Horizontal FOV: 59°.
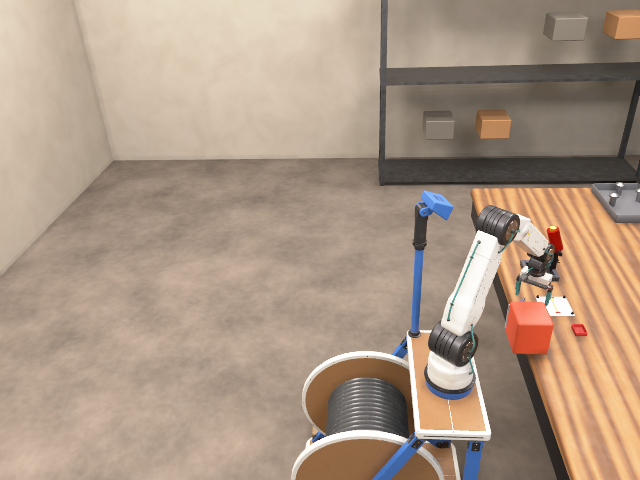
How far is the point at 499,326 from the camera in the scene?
3.56 meters

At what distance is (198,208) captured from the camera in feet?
16.84

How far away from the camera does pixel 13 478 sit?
274.5 cm

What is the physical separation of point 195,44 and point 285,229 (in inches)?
85.86

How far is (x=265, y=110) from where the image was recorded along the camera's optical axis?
5792mm

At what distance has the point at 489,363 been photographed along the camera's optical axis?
3281 mm

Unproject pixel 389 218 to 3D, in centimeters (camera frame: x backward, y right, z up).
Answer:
(-482.1, 59.5, 18.4)

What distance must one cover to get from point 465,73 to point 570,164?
1.43 m

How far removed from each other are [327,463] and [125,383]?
1.69m

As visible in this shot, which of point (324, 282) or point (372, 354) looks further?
point (324, 282)

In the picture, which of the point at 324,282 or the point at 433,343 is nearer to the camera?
the point at 433,343

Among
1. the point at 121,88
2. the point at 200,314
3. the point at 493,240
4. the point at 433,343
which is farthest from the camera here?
the point at 121,88

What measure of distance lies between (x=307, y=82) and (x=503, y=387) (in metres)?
3.63

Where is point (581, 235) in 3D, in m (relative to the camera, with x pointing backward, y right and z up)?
(-2.837, 1.316, 0.023)

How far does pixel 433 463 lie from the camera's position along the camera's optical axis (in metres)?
2.00

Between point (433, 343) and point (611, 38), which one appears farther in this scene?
point (611, 38)

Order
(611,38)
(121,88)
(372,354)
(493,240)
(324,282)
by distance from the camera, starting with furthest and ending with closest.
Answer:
(121,88)
(611,38)
(324,282)
(372,354)
(493,240)

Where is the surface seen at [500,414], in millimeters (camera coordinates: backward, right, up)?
(-2956, 947, -915)

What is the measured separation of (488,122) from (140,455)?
3.94 metres

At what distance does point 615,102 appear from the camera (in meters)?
5.50

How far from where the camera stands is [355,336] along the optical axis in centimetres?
353.4

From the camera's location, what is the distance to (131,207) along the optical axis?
520.6 centimetres

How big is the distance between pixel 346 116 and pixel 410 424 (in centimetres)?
388.3
